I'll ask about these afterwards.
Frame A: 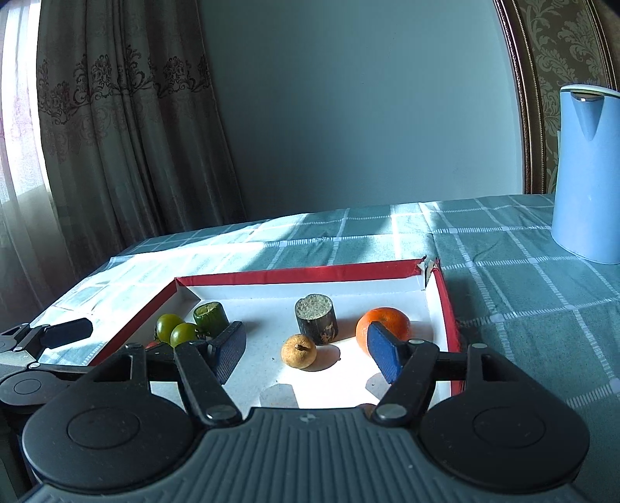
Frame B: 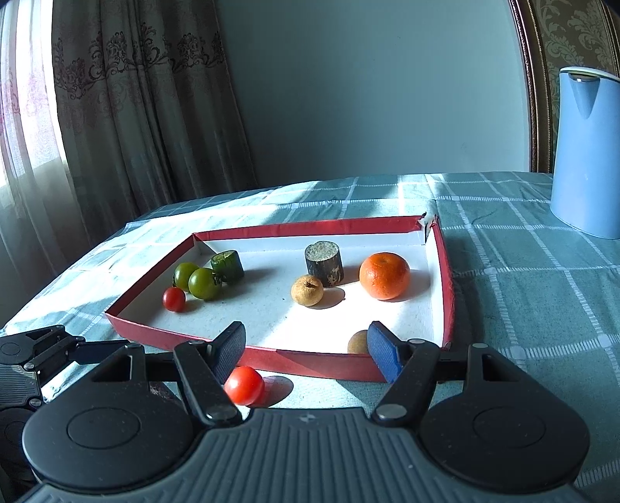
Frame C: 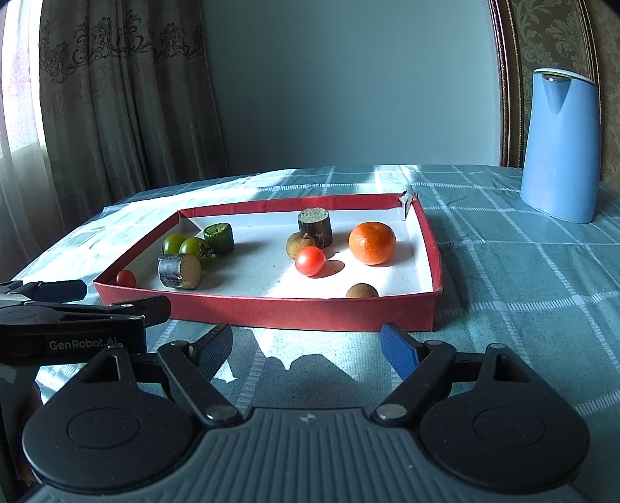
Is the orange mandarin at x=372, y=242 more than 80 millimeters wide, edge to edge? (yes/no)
no
